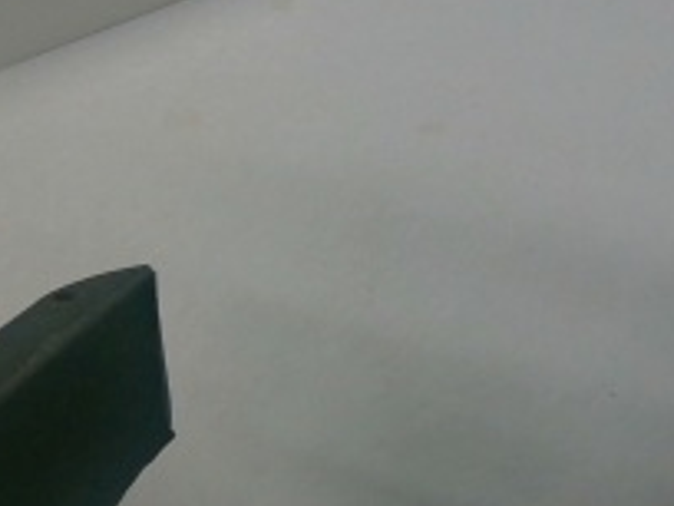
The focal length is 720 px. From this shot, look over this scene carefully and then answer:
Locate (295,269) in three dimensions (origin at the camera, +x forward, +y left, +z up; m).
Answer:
(0.150, 0.008, -0.003)

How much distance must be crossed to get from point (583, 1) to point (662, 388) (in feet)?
0.333

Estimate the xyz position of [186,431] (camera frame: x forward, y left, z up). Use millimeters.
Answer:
(137, 27, -33)

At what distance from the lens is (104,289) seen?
85 millimetres

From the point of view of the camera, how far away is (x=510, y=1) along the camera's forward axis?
0.583 ft

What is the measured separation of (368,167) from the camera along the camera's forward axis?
0.524ft

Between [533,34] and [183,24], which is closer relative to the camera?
[533,34]

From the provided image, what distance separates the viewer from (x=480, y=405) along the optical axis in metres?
0.128

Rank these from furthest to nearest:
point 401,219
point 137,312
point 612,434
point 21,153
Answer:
1. point 21,153
2. point 401,219
3. point 612,434
4. point 137,312

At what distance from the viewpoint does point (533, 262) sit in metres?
0.140

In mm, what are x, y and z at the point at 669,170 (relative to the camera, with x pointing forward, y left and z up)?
(145, -71, 18)

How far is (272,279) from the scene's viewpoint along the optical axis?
0.492 feet

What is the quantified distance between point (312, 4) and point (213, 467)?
118 mm

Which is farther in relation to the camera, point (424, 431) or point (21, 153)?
point (21, 153)

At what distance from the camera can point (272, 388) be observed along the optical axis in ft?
0.453

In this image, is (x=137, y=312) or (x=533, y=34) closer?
(x=137, y=312)

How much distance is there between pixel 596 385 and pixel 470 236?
39 millimetres

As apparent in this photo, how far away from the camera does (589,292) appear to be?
0.135m

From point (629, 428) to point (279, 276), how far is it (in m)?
0.074

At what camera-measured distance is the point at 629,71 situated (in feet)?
0.524

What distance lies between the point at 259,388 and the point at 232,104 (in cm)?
7.2

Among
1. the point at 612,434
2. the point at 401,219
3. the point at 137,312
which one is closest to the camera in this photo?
the point at 137,312

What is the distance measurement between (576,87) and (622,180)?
1.09 inches
